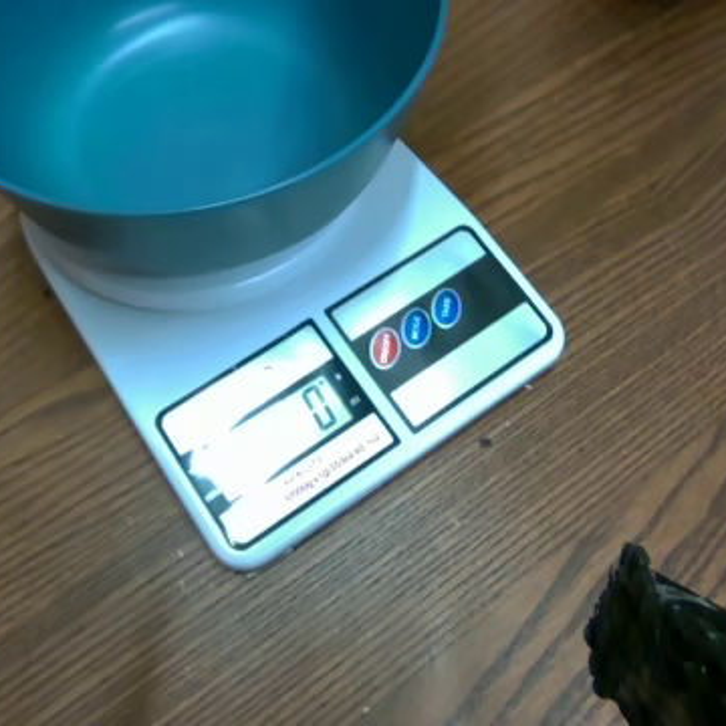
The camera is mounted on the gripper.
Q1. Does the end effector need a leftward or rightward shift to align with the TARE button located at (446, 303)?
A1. right

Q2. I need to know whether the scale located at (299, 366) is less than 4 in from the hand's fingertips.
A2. nope

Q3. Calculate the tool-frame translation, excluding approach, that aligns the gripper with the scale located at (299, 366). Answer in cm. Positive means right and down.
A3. (0.1, 3.3)

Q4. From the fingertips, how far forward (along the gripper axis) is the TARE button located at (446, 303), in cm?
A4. 16.1

